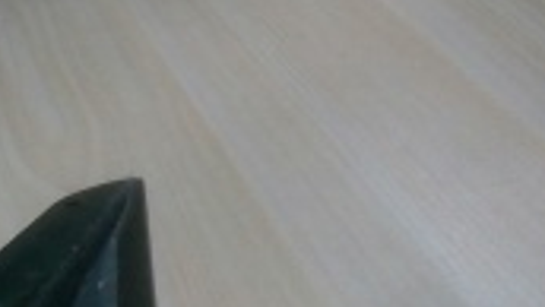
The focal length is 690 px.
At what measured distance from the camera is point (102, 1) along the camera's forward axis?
30.5 centimetres

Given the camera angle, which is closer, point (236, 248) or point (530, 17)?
point (236, 248)

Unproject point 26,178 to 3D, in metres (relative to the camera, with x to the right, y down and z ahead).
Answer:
(-0.083, 0.009, 0.246)

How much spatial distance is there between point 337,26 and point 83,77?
0.099 meters

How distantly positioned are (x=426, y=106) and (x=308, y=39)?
0.188 ft

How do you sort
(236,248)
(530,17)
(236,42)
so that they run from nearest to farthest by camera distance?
(236,248), (530,17), (236,42)

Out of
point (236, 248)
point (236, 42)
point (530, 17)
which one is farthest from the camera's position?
point (236, 42)

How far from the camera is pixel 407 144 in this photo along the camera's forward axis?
213 millimetres

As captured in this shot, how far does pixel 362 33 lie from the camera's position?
9.92 inches

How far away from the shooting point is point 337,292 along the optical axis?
186 mm

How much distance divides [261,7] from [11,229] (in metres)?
0.123

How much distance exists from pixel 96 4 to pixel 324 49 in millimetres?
111

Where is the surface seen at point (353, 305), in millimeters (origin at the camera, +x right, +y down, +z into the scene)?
(22, 41, 182)

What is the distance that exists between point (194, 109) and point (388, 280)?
0.100 m

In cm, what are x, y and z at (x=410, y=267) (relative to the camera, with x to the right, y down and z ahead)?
(3.8, 3.1, 18.5)

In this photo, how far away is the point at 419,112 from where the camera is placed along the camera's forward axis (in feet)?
0.723

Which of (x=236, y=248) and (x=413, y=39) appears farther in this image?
(x=413, y=39)

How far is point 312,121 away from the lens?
0.230 meters

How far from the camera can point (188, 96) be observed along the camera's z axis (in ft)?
0.831

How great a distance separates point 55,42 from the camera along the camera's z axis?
0.294 meters

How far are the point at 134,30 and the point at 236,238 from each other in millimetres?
119

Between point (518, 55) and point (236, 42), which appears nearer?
point (518, 55)

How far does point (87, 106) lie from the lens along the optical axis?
26.3 centimetres
